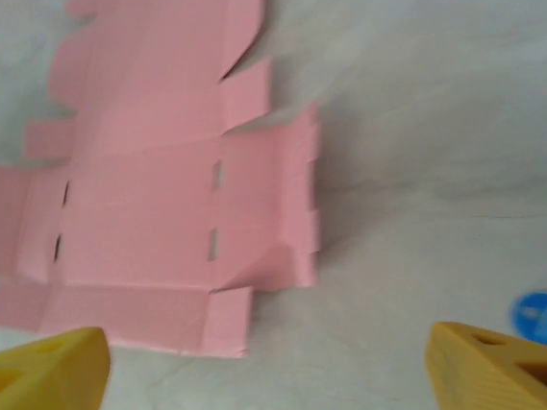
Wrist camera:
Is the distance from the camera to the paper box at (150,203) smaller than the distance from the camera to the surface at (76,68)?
Yep
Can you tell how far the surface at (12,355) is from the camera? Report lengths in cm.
Around 7.4 centimetres.
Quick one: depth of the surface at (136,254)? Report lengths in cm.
Roughly 25.9 centimetres from the viewpoint.
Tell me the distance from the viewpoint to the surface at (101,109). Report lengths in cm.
Close to 30.9 centimetres.
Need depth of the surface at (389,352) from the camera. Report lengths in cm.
Estimated at 18.2 centimetres.
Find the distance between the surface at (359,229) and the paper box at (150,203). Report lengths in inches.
About 5.8 inches apart.
